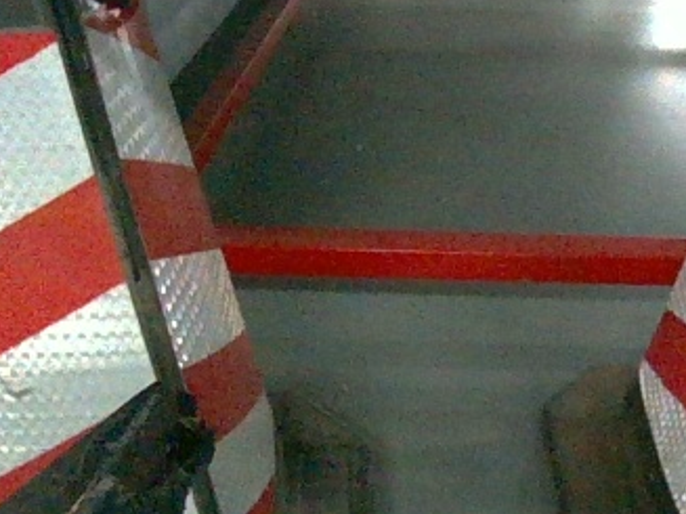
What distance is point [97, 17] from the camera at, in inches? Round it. Roughly 17 inches.
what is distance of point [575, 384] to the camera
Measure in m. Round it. Roughly 0.90 meters.
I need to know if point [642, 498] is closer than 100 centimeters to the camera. Yep.
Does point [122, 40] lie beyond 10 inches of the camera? Yep.
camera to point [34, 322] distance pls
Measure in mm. Roughly 481 millimeters.
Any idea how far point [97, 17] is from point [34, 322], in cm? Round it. Roughly 16 centimeters.
